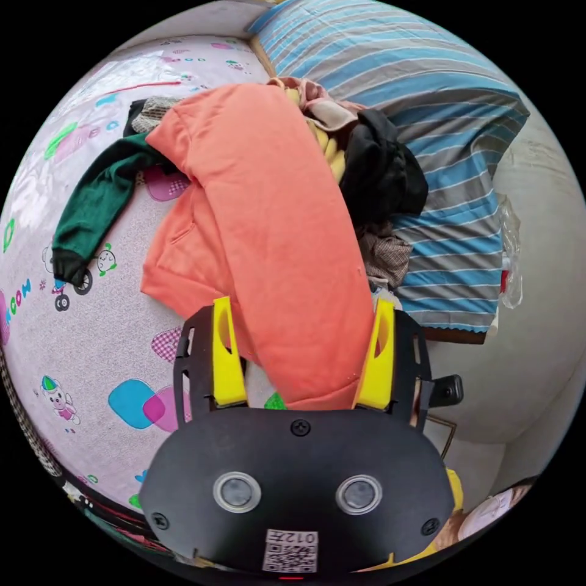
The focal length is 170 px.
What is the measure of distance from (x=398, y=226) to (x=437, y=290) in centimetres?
48.2

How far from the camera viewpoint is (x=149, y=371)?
400 mm

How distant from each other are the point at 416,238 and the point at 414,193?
28.5cm

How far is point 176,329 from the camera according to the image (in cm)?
46.4

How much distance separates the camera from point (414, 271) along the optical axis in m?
0.944

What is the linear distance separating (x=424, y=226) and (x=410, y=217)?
98 millimetres

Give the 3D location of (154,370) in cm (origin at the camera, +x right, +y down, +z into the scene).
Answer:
(-45.3, 23.1, 41.1)

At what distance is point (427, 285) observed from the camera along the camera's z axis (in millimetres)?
909

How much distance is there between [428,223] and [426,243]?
0.404 ft

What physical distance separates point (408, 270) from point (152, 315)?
131.9 centimetres

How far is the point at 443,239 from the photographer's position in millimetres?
717

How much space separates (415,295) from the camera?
3.197 ft

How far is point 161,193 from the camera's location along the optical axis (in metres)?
0.375

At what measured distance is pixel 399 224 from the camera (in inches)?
33.90

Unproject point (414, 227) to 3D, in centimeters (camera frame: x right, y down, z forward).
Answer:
(70.3, -41.1, 80.6)

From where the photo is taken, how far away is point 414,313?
40.12 inches

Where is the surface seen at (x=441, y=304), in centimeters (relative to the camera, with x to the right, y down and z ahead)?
(97.5, 4.3, 88.5)
